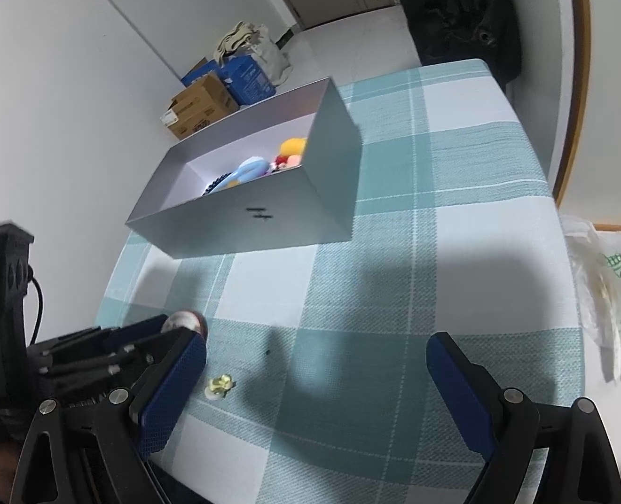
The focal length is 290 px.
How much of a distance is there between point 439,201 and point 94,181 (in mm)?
1159

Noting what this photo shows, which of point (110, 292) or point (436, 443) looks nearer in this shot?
point (436, 443)

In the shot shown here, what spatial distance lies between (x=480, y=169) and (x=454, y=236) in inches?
2.05

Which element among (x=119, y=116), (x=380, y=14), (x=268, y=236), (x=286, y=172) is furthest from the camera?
(x=380, y=14)

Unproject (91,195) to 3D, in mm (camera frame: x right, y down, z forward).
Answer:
(-825, -213, 846)

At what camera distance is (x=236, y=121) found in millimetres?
221

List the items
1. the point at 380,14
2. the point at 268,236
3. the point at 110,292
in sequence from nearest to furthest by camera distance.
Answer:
the point at 268,236 → the point at 110,292 → the point at 380,14

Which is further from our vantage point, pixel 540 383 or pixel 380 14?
pixel 380 14

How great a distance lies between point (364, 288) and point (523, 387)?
0.10m

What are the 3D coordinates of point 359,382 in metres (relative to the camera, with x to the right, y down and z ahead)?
(0.023, 0.062, 0.127)

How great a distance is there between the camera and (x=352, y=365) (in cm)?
13.4

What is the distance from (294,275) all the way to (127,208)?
1.11m

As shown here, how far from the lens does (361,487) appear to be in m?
0.10

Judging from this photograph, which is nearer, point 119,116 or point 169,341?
point 169,341

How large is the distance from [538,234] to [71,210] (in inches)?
47.08

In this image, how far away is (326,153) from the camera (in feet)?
0.50

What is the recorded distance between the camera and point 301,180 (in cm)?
13.5

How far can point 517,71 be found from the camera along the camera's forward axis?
0.30 metres

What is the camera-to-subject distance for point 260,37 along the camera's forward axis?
121.3 cm

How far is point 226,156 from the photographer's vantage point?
257 mm

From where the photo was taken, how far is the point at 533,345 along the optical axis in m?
0.09

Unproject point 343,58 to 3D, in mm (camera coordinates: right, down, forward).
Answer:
(171, -1030, 1286)

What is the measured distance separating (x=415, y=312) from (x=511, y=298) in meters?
0.05
